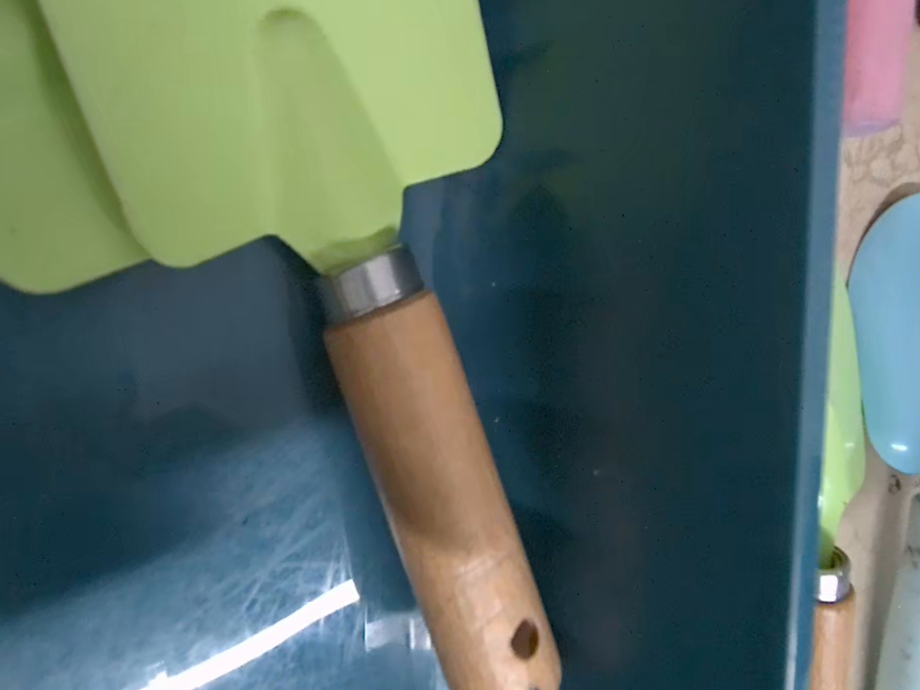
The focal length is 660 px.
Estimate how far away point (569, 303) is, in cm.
12.9
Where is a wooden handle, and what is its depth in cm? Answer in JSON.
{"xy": [439, 505], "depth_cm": 12.3}
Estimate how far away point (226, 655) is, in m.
0.13
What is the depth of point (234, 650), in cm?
12.9
